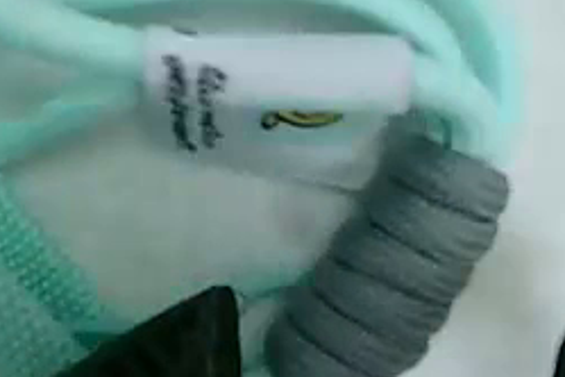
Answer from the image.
1. Before I do anything, I need to know how wide the white tag at [296, 107] is. [centimeters] Tell me briefly.
Around 3.3 cm, I'd say.
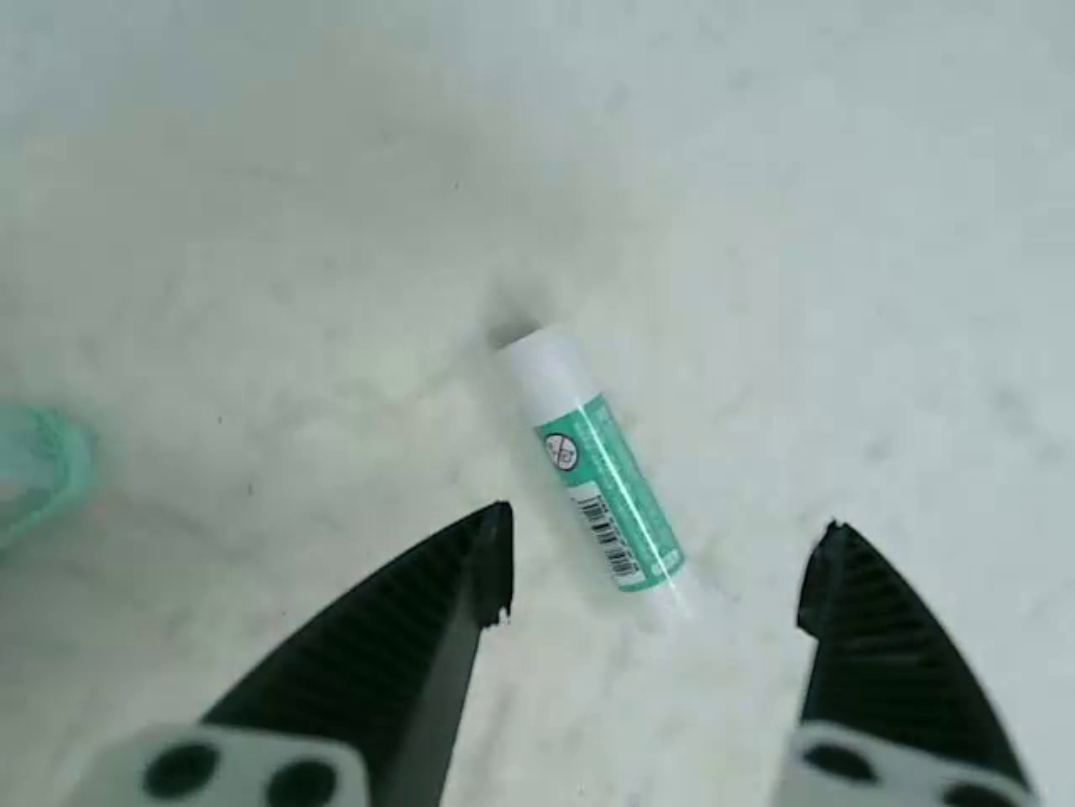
2. Before I do anything, I need to know how wide the glue stick at [573, 419] is. [centimeters] Tell me briefly.
Around 2.0 cm, I'd say.
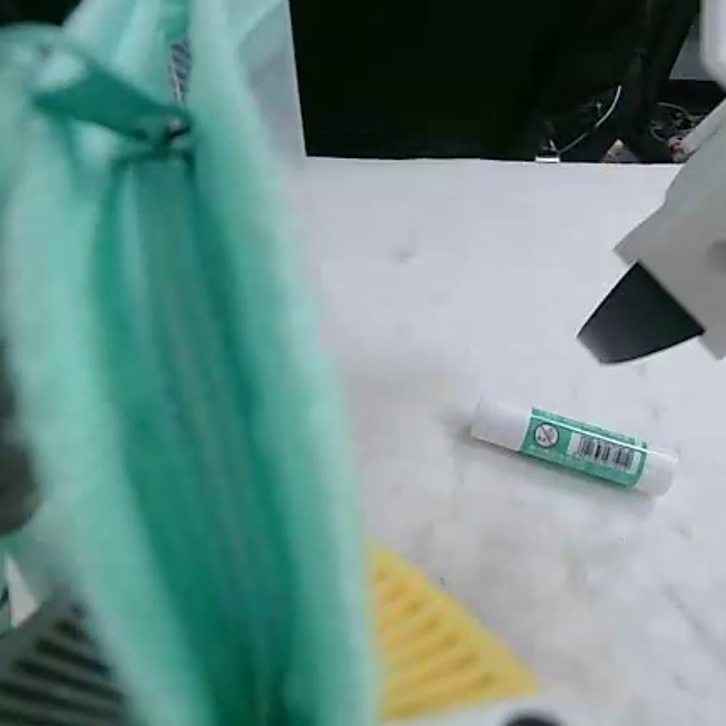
3. Before I do anything, I need to know how wide the green-labelled glue stick at [625, 462] is. [centimeters] Tell me briefly.
Around 1.9 cm, I'd say.
